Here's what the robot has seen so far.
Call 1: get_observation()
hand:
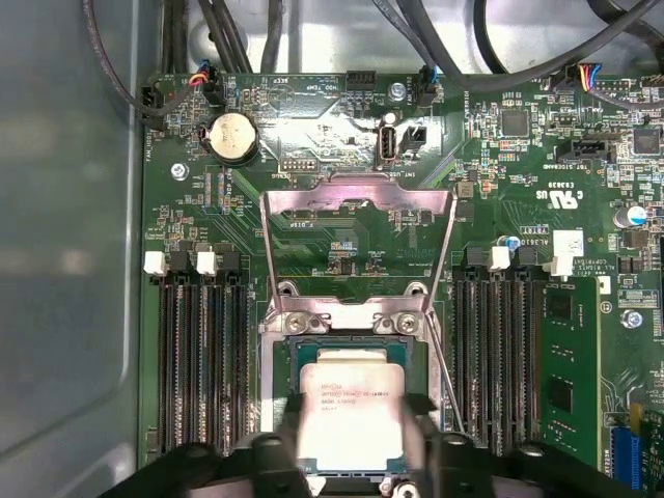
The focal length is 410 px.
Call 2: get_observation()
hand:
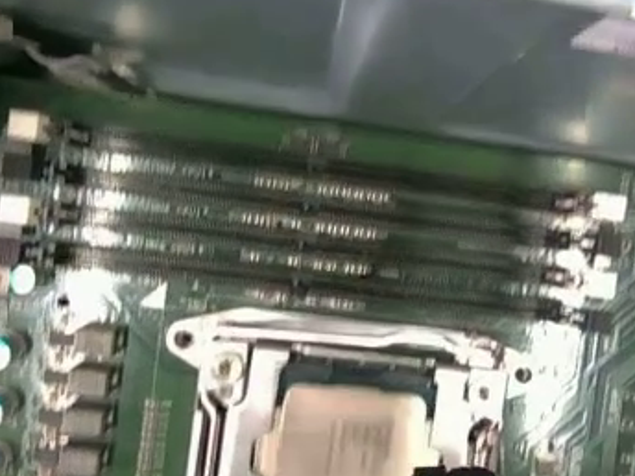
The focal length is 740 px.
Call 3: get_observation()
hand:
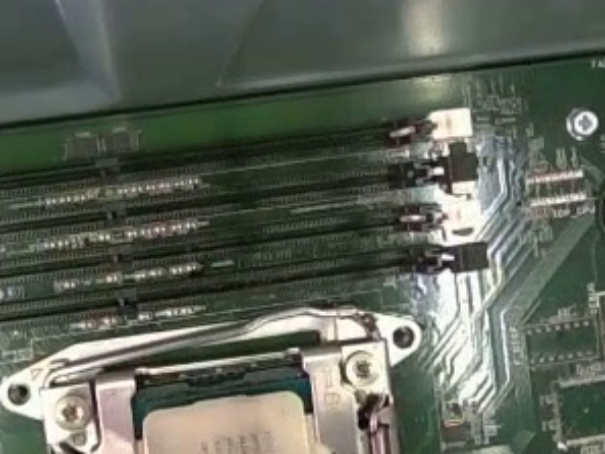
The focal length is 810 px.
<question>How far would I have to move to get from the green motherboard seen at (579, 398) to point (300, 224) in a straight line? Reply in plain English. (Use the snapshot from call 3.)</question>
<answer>I get 8.5cm.</answer>
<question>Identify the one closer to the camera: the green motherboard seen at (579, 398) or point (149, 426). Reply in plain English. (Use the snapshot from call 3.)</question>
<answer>Point (149, 426), by the look of it.</answer>
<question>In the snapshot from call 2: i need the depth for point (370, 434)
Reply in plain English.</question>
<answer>About 19.6cm from the camera.</answer>
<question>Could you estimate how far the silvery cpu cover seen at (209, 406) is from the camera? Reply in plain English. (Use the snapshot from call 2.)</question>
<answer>Looks like 19.7cm.</answer>
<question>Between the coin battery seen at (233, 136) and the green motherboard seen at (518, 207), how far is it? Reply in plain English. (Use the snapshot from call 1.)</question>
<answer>Around 12.7cm, point to point.</answer>
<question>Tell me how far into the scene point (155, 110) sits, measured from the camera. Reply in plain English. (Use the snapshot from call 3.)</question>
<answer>19.0cm or so.</answer>
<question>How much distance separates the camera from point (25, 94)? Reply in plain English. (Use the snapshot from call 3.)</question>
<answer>About 17.0cm.</answer>
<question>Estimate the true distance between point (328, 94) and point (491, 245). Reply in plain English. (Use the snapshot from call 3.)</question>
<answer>Just about 5.5cm.</answer>
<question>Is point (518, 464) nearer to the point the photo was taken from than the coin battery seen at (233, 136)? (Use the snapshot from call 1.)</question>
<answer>yes</answer>
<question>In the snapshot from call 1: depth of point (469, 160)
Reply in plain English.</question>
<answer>That's 17.9cm.</answer>
